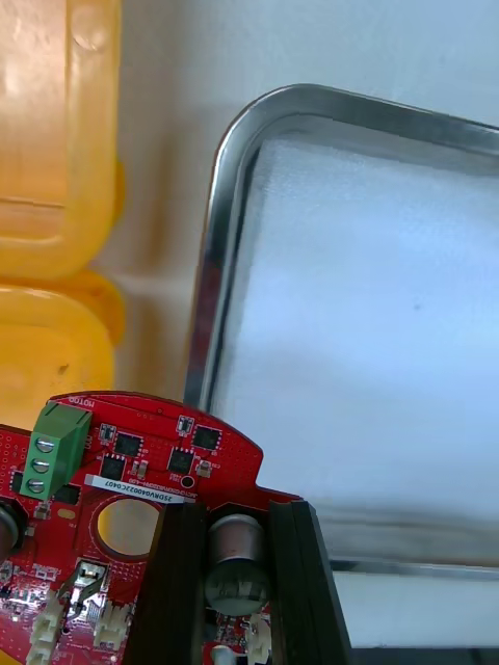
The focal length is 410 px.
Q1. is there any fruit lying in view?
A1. no, there isn't any.

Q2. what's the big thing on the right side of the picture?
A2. it's a shallow metal tray.

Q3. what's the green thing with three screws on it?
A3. it's a screw terminal block.

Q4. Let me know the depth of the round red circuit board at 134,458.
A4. Somewhere near 107 millimetres.

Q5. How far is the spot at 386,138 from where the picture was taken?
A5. Somewhere near 175 millimetres.

